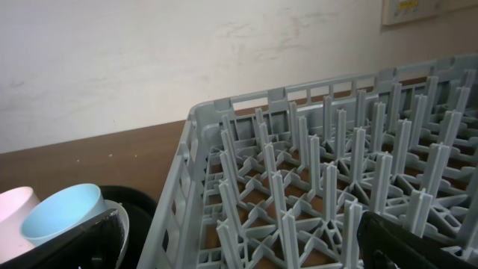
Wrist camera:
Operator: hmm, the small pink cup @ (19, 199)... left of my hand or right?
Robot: Left.
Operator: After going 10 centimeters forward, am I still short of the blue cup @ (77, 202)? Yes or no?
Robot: Yes.
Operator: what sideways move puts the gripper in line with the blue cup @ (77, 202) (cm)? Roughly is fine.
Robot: 19 centimeters left.
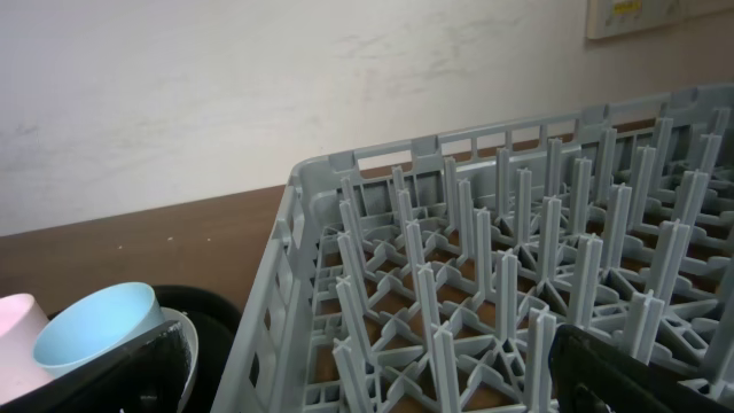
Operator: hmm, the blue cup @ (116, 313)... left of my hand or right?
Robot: Left.
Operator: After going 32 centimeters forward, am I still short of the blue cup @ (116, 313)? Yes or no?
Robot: No.
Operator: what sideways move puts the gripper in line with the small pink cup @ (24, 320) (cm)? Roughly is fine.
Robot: 25 centimeters left.
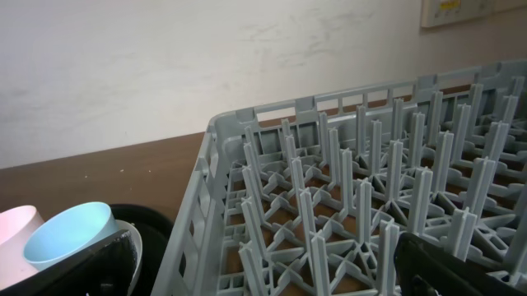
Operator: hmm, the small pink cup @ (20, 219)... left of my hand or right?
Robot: Left.
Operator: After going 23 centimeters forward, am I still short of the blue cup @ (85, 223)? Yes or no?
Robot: No.
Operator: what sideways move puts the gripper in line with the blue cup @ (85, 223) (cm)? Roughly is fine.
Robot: 19 centimeters left.
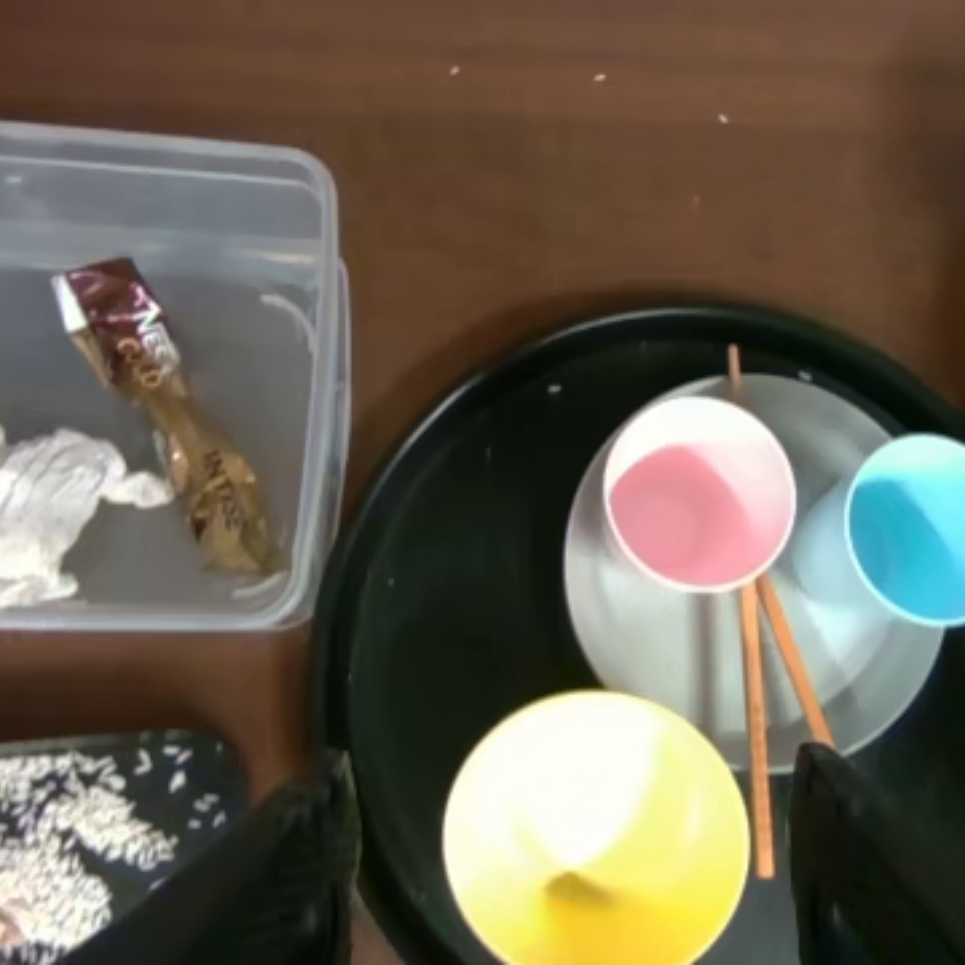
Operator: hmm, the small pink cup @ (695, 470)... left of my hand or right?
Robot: Right.
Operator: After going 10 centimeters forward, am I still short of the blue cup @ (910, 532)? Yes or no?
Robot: Yes.
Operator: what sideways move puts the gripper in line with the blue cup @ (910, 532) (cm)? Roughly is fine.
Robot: 15 centimeters right.
